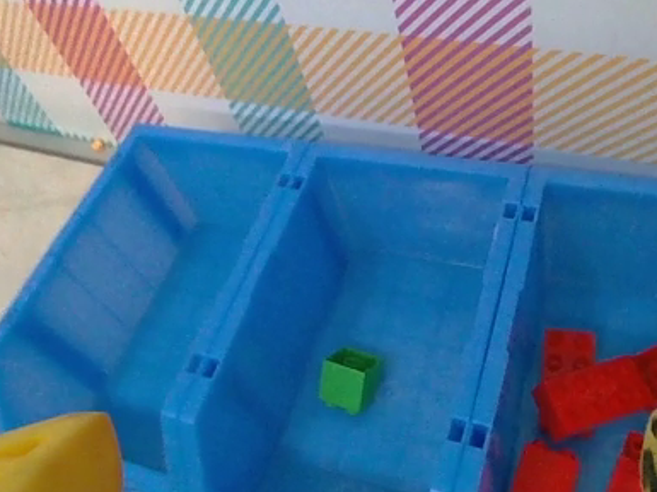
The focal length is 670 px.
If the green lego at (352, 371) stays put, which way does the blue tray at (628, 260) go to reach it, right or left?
left

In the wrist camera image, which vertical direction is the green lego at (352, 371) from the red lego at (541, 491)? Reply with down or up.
up

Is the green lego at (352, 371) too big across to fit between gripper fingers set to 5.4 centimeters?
No.

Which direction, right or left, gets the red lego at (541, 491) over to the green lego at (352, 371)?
left

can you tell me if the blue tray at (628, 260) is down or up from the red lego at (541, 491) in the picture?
up

